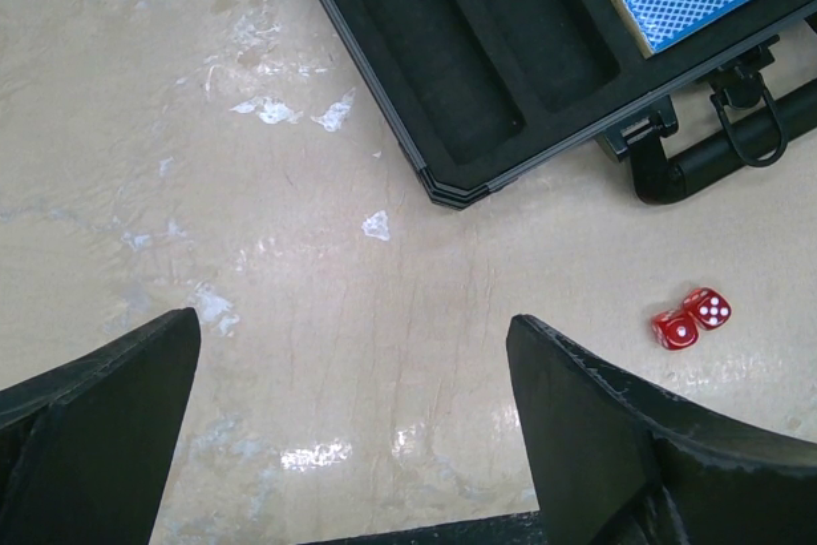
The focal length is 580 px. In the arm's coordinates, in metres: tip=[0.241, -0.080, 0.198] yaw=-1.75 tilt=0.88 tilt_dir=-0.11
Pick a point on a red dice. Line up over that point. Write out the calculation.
Red dice: pixel (707, 306)
Spot straight below the gripper: (393, 283)
Gap right in the picture ≈ 0.171 m
Gap up in the picture ≈ -0.010 m
Picture right, in the arm's axes = (cos(yaw), sin(yaw)) = (cos(-1.75), sin(-1.75)) = (-0.178, -0.984)
Picture up, in the arm's axes = (-sin(yaw), cos(yaw)) = (0.984, -0.178)
Move = gap right × picture right + gap up × picture up = 0.171 × (-0.178, -0.984) + (-0.010) × (0.984, -0.178) = (-0.040, -0.166) m
Goal = tip + move = (0.241, -0.080) + (-0.040, -0.166) = (0.201, -0.246) m
Length of the move = √((-0.040)² + (-0.166)²) = 0.171 m
Lined up to begin with (within 0.02 m)? 0.171 ≥ 0.02, so no
